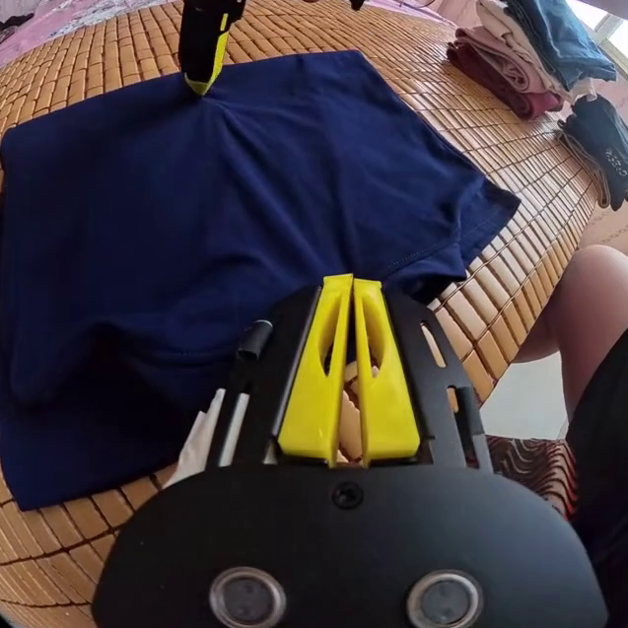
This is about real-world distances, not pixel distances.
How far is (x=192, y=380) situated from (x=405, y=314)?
107mm

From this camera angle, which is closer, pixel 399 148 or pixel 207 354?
pixel 207 354

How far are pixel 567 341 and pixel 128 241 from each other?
0.446m

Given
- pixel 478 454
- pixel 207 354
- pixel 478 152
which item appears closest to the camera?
pixel 478 454

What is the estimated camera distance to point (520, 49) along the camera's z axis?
0.884 ft

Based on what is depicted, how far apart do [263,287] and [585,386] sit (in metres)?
0.336

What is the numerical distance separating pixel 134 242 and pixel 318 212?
12.0 centimetres

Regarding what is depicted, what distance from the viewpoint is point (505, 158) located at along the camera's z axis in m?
0.278

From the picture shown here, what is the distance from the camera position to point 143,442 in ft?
0.395

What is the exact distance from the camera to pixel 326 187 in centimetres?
18.5

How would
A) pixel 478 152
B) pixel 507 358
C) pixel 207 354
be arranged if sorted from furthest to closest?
pixel 478 152, pixel 507 358, pixel 207 354

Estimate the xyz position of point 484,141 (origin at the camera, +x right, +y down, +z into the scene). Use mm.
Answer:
(227, -232, 280)

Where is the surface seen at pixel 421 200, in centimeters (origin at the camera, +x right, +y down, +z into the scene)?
(8.6, -9.2, 20.1)

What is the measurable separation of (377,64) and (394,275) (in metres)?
0.361

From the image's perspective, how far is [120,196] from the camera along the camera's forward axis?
0.499 feet

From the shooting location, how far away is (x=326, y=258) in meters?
0.169

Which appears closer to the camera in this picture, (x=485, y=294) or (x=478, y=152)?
(x=485, y=294)

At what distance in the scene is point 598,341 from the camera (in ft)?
0.653

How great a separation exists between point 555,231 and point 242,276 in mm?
368

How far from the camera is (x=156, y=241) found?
0.150m

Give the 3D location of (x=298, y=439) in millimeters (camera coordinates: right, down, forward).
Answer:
(-5, 31, 67)

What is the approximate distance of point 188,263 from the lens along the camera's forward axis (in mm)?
151

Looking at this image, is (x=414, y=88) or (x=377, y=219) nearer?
(x=377, y=219)
